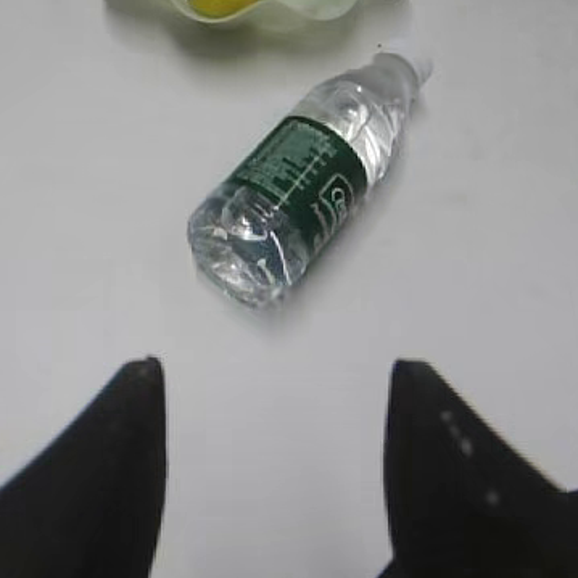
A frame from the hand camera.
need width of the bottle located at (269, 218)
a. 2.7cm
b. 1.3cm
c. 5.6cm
c
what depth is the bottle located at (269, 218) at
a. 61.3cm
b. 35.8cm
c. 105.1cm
b
